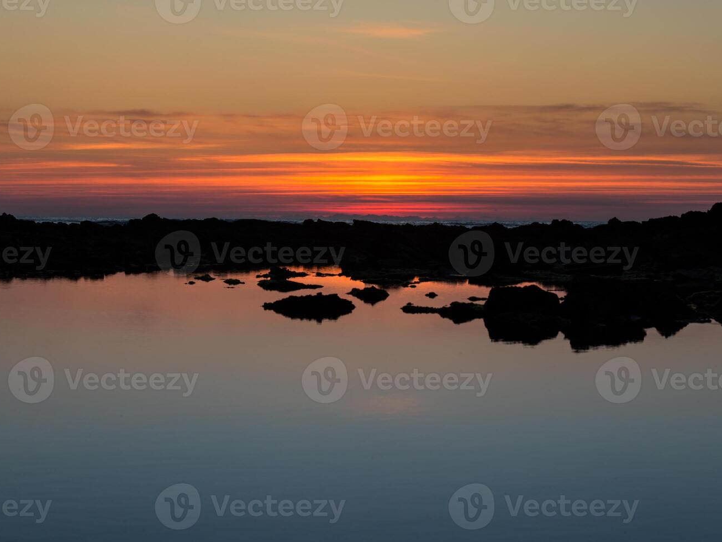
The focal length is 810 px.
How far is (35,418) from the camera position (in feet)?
64.8

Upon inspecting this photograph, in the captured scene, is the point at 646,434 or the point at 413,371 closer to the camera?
the point at 646,434

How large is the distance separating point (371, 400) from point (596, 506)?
8576mm

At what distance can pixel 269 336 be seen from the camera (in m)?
32.4

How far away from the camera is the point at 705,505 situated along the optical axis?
14680mm

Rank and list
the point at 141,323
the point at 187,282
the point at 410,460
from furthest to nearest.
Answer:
the point at 187,282 > the point at 141,323 > the point at 410,460

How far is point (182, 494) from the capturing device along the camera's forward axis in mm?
14757

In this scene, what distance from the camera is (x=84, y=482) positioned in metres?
15.2

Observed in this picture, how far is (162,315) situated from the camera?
3821 cm

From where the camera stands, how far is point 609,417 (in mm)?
20735

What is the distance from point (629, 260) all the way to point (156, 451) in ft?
198

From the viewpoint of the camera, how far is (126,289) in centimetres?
5028

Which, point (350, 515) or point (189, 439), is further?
point (189, 439)

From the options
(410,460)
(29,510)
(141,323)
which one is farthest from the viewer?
(141,323)

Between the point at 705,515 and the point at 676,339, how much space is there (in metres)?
20.9

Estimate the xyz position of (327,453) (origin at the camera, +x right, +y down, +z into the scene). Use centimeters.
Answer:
(-72, 388, 1727)

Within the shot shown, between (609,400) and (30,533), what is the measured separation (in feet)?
50.9

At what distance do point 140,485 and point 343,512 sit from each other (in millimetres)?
3951

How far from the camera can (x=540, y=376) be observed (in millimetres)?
25658

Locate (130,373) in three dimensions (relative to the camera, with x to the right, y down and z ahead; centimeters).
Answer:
(-714, 317, 2517)

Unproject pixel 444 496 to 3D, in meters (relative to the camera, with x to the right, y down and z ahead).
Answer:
(1.53, 4.11, 14.85)

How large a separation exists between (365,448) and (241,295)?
3015cm

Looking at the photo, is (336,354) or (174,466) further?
(336,354)
